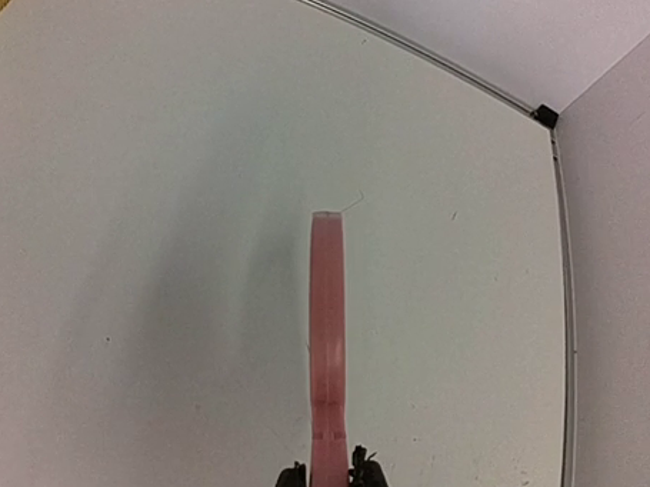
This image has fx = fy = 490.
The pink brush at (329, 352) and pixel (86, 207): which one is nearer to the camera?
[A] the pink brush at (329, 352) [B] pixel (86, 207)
A
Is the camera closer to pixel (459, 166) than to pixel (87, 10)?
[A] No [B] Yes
A
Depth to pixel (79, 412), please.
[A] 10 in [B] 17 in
A
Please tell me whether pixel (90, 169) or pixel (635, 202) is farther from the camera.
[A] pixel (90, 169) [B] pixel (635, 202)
B
